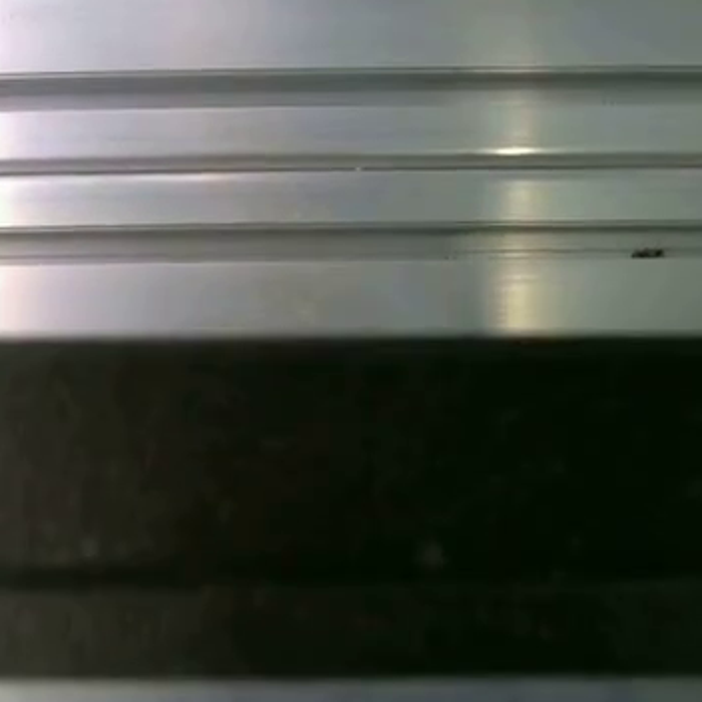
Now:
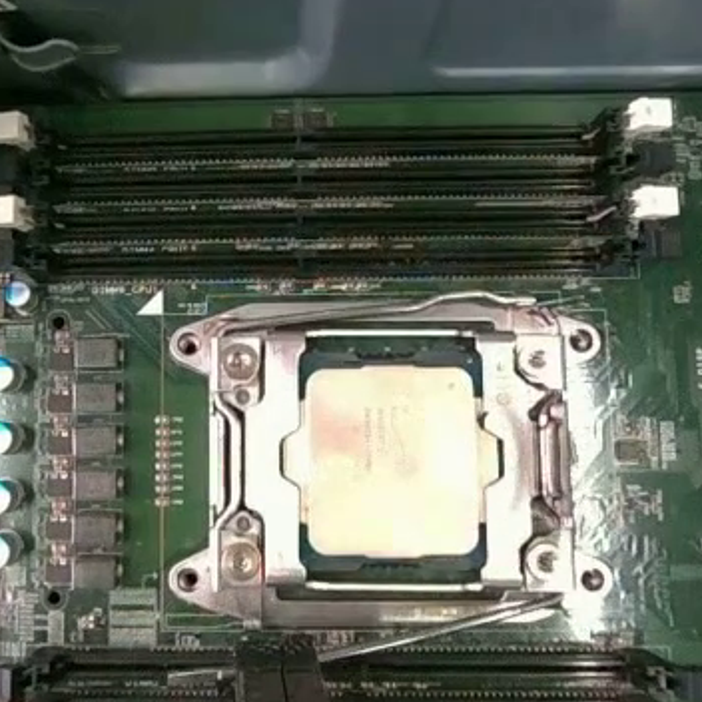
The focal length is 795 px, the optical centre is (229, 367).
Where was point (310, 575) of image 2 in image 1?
out of view
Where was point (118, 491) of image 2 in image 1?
out of view
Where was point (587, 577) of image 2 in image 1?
out of view
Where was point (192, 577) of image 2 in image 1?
out of view
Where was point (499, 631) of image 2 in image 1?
out of view
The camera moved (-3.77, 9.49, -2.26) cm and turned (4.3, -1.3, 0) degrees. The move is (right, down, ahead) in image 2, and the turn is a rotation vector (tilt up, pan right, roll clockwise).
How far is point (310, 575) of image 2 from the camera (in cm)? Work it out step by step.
Same point in image 1: out of view, so can't triangulate
Estimated depth ≈ 18.3 cm
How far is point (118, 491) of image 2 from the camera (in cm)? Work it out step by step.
Same point in image 1: out of view, so can't triangulate
Estimated depth ≈ 18.6 cm
